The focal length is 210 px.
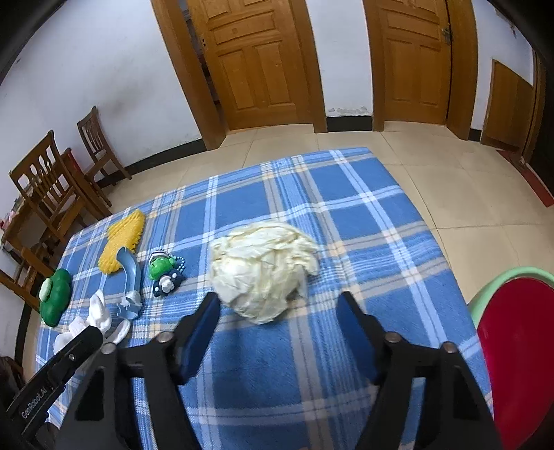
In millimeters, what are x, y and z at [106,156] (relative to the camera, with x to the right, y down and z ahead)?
(-1614, -790, 1397)

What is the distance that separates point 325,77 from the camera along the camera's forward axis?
1.070 metres

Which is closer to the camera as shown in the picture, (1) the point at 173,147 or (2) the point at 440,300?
(2) the point at 440,300

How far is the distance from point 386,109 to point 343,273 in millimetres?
1835

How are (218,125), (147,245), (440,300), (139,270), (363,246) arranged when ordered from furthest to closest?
(218,125) > (147,245) > (139,270) > (363,246) > (440,300)

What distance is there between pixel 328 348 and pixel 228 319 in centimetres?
6.9

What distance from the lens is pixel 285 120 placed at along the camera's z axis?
1.580 m

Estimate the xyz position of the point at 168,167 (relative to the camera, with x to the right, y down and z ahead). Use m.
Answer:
(-0.963, -0.647, 1.628)

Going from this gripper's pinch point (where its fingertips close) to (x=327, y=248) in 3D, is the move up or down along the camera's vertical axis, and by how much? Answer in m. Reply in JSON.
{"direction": "up", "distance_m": 0.031}

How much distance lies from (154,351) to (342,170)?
221 millimetres

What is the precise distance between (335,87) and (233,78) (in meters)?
0.835

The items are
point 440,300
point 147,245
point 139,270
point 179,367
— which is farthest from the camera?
point 147,245

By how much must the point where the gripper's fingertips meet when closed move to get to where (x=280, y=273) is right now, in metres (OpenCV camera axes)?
(0.001, -0.019, -0.018)

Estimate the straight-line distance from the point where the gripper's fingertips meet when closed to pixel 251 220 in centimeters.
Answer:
8.5

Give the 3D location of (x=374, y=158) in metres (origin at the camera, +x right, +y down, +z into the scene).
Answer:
(0.112, -0.095, 0.216)

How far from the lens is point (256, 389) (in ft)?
0.339

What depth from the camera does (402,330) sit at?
10.6 centimetres

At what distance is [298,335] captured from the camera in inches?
4.74

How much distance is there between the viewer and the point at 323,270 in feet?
0.473

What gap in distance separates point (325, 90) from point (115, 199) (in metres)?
2.039

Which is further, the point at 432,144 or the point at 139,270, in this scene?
the point at 432,144

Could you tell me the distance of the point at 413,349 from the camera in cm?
6.3

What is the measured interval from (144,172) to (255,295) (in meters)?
2.197

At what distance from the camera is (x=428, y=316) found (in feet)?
0.345

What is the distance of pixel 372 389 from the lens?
0.089 metres

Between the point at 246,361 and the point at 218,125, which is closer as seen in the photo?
the point at 246,361

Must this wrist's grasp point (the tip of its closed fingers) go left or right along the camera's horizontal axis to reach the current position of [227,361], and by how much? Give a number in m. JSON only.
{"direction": "left", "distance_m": 0.033}
